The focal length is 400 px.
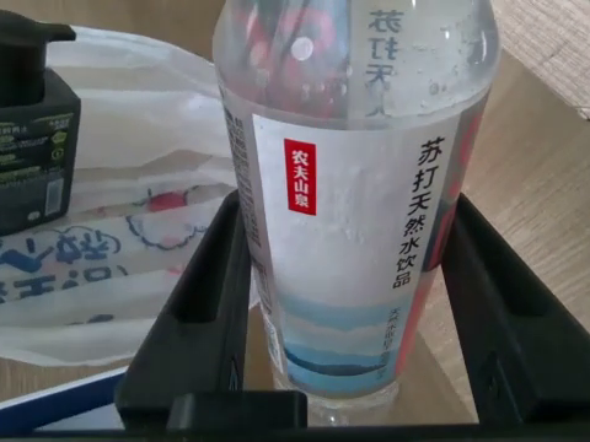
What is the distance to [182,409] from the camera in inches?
2.43

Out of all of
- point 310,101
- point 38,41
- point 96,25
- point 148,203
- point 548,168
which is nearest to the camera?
point 310,101

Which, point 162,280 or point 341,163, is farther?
point 162,280

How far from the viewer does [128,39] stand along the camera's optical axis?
31.1 centimetres

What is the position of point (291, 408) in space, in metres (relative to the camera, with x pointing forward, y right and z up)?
(0.062, 0.000, -0.029)

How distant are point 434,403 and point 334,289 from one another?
29.6cm

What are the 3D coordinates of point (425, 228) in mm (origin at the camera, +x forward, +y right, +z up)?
(90, 29, -2)

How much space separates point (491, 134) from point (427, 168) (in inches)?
11.02

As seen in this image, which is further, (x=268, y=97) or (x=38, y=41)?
(x=38, y=41)

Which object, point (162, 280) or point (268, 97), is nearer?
point (268, 97)

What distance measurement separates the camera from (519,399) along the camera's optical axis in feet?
0.23

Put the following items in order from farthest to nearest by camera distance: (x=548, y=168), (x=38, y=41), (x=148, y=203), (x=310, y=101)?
(x=148, y=203) > (x=548, y=168) > (x=38, y=41) > (x=310, y=101)

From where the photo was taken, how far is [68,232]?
0.28m

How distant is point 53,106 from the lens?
22.1 cm

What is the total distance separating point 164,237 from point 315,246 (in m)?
0.25

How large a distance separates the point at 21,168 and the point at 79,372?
12.1cm

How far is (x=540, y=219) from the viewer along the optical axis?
11.38 inches

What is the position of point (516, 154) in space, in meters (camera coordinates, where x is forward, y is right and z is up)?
(0.300, 0.169, 0.051)

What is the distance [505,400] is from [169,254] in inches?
10.74

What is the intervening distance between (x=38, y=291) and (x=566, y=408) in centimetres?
27.5

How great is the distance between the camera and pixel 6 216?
25.1 centimetres

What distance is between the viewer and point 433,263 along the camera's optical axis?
0.339ft

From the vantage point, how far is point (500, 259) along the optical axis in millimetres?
91
